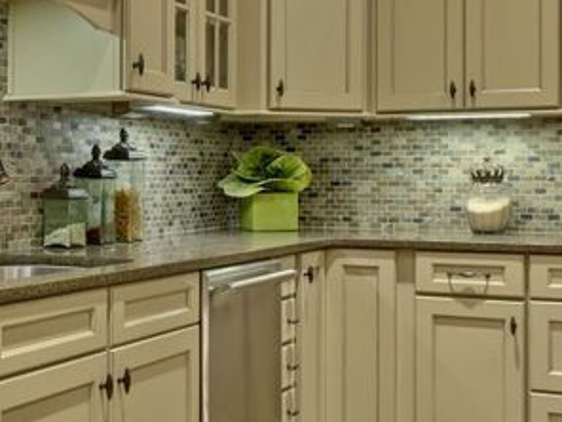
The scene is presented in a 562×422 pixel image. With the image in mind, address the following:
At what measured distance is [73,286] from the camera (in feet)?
7.48

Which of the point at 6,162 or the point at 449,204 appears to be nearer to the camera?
the point at 6,162

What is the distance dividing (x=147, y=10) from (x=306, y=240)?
107cm

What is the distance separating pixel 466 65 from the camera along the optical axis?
13.5ft

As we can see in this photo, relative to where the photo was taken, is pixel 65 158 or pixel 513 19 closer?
pixel 65 158

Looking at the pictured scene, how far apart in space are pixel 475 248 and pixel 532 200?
706 mm

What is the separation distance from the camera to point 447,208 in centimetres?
445

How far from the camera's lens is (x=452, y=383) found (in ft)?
12.5

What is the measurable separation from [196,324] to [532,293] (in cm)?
133

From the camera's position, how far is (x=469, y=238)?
393 centimetres

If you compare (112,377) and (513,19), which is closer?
(112,377)

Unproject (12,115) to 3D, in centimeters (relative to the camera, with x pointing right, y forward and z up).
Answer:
(-82, 311, 29)

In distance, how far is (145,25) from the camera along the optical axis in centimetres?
315

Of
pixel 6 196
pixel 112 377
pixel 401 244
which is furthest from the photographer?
pixel 401 244

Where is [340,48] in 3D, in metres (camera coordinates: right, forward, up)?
(0.23, 4.13, 0.64)

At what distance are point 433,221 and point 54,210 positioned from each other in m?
1.83

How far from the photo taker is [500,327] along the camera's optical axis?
3744 mm

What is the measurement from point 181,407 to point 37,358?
74cm

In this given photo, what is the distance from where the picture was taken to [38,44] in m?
3.06

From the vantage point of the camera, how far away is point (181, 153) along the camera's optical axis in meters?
4.18

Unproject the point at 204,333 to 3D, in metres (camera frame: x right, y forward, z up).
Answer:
(-0.22, 2.95, -0.34)

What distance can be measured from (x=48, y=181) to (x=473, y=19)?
1797 millimetres

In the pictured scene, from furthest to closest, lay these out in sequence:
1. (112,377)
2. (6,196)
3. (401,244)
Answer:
(401,244) → (6,196) → (112,377)
